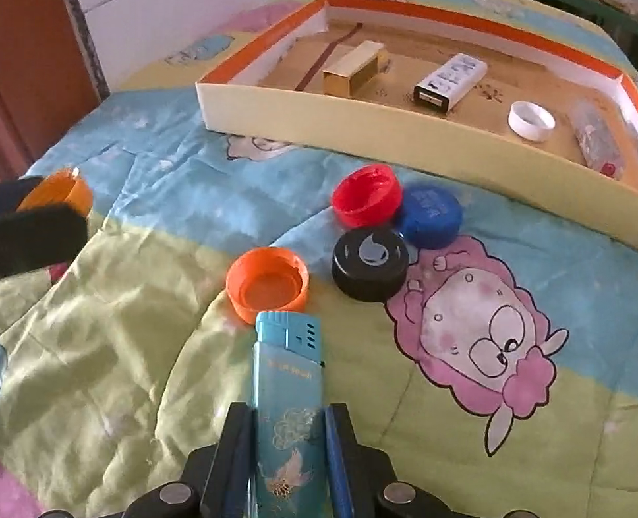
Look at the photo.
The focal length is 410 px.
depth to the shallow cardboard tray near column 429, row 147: 19.1 cm
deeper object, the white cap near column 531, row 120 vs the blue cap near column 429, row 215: The white cap
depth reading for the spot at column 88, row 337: 14.4 cm
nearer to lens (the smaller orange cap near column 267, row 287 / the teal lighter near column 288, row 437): The teal lighter
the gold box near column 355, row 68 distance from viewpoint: 24.1 cm
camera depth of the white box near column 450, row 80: 24.4 cm
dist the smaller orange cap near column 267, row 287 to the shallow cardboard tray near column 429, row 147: 10.5 cm
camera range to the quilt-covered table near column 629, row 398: 12.3 cm
